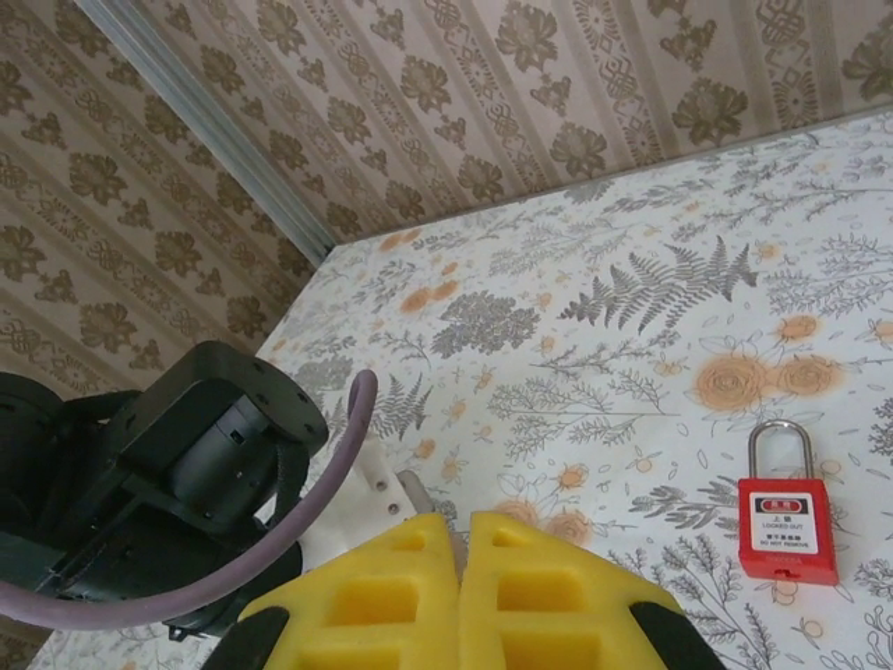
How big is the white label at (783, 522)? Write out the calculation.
Physical size ≈ 2.8 cm
Edge pixels: (783, 493), (783, 552)
Apparent size = 552 − 493 = 59 px
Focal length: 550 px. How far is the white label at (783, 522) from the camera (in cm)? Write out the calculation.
Distance from the camera = focal length × physical size / apparent size = 550 × 2.8 / 59 = 26.1 cm
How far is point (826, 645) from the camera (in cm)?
23.9
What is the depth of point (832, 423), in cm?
29.9
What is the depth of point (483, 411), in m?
0.454
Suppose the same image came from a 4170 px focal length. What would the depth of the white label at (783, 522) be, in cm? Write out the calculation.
Distance from the camera = focal length × physical size / apparent size = 4170 × 2.8 / 59 = 197.9 cm
